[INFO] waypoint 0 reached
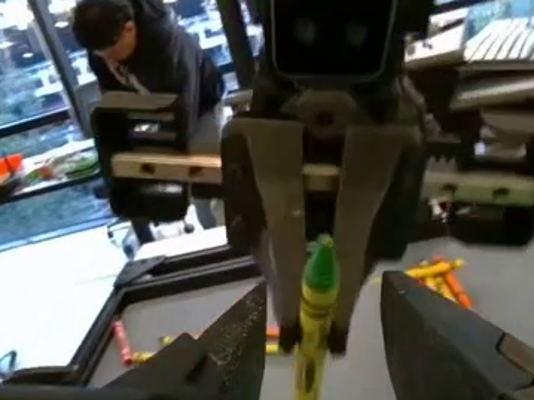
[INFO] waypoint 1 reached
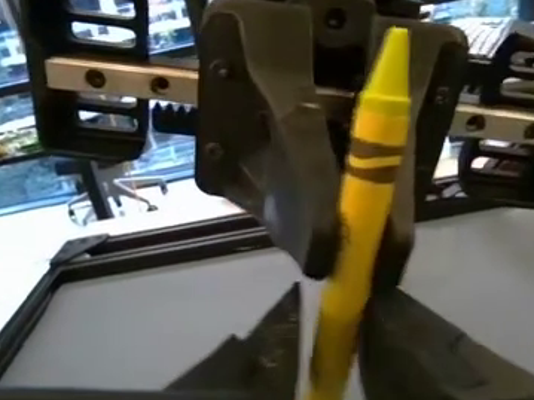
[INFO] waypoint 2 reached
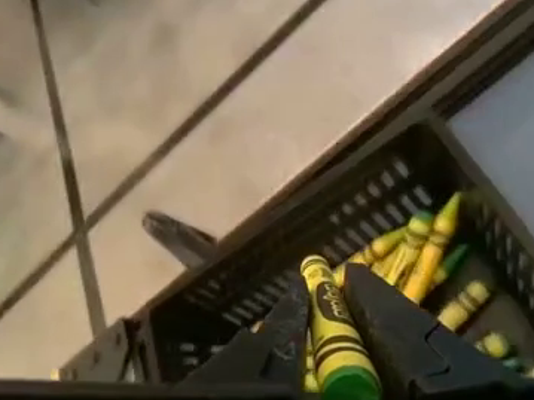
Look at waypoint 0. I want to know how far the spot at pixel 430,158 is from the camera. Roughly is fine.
185 millimeters
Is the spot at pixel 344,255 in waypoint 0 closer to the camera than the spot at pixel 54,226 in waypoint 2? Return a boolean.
true
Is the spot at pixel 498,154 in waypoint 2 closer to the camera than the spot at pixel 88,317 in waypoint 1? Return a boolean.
true
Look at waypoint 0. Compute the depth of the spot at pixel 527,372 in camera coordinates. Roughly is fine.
61 millimeters
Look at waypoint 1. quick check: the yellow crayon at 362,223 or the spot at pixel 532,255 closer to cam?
the yellow crayon at 362,223
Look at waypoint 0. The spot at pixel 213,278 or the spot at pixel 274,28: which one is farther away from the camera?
the spot at pixel 213,278
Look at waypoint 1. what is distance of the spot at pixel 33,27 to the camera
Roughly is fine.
142 millimeters
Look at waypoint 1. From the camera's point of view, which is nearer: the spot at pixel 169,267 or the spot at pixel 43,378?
the spot at pixel 43,378
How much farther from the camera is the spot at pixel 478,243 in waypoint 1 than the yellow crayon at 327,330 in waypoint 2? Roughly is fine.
396 millimeters
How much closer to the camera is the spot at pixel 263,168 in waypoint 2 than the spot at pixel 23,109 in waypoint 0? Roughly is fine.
1732 millimeters
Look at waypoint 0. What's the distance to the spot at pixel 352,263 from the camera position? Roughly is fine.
140 millimeters
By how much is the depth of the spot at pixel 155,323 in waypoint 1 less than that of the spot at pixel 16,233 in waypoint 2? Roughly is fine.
1683 millimeters
